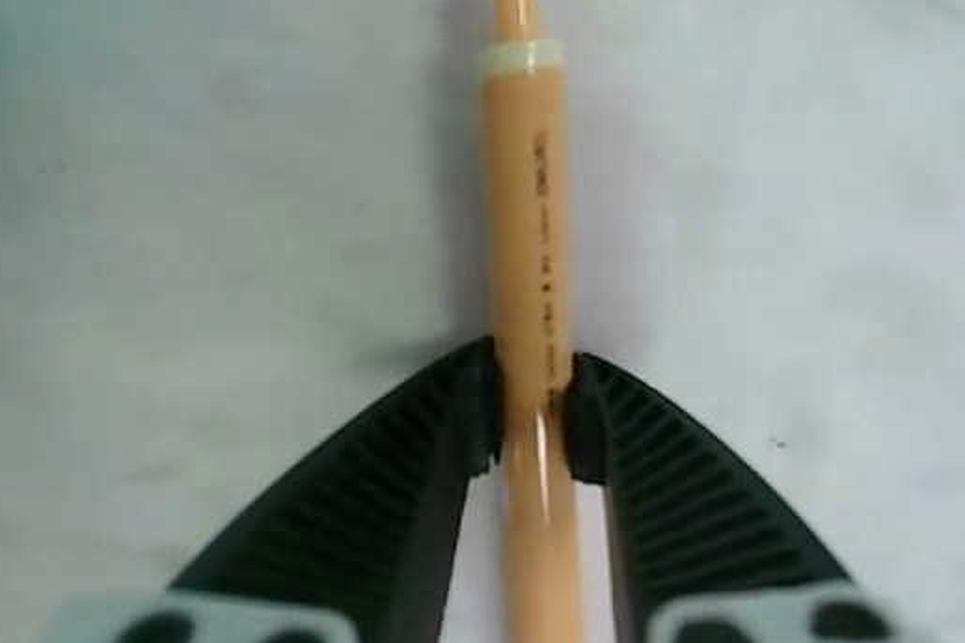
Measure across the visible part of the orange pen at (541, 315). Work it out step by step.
Real size: about 1.2 cm
Opposite edges: (492, 317), (568, 315)
Size in the image = sqrt((568 - 492)^2 + (317 - 315)^2) = 76 px
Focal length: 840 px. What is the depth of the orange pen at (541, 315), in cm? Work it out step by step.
Depth = focal length * real size / size in the image = 840 * 1.2 / 76 = 13.3 cm
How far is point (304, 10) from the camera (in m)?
0.116
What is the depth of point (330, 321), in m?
0.129
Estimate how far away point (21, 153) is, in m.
0.121
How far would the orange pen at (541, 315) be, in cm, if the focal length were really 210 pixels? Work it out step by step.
Depth = focal length * real size / size in the image = 210 * 1.2 / 76 = 3.3 cm
